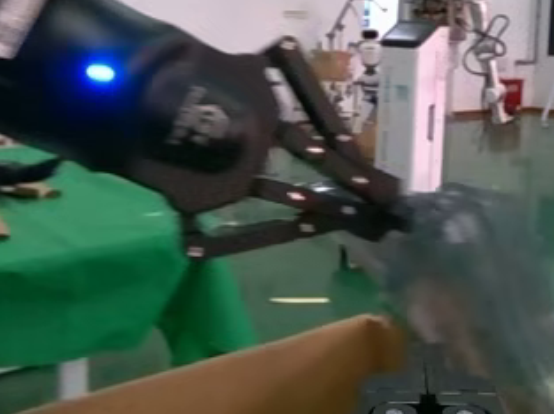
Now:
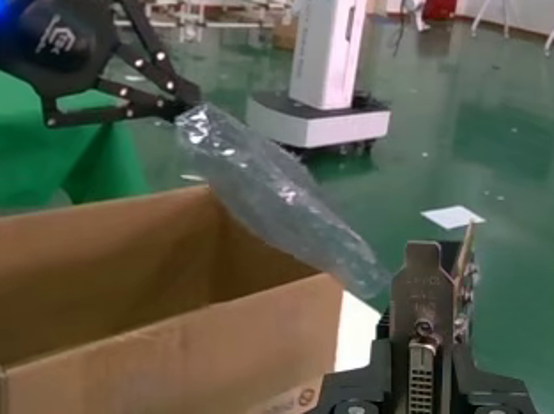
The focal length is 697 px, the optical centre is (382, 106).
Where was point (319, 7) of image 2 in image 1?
[398, 109]
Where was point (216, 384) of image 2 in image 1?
out of view
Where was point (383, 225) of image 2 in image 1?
hidden
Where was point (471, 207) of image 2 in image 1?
out of view
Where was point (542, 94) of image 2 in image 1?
out of view
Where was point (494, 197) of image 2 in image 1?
out of view
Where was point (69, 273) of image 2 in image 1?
out of view
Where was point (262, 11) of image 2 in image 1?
hidden
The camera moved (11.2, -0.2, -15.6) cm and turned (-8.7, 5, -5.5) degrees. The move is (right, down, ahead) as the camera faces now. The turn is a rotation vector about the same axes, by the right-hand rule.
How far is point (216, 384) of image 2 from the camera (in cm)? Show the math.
Same point in image 1: out of view, so can't triangulate
Estimated depth ≈ 59.0 cm
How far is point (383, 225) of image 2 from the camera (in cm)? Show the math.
Same point in image 1: hidden, so can't triangulate
Estimated depth ≈ 291.9 cm
